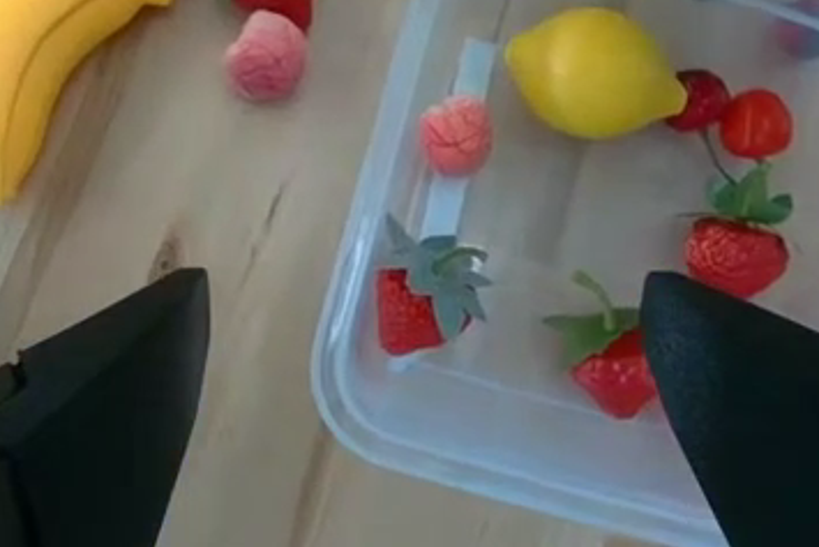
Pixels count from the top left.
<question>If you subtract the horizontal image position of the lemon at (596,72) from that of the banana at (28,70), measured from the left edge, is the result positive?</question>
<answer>No.</answer>
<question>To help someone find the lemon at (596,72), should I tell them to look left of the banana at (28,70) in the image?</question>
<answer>No.</answer>
